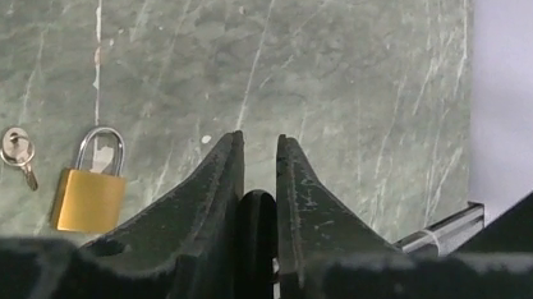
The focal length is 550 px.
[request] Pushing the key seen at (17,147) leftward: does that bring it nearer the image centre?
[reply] no
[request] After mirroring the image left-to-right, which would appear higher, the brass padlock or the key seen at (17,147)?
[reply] the key
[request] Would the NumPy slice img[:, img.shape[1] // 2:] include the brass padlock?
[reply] no
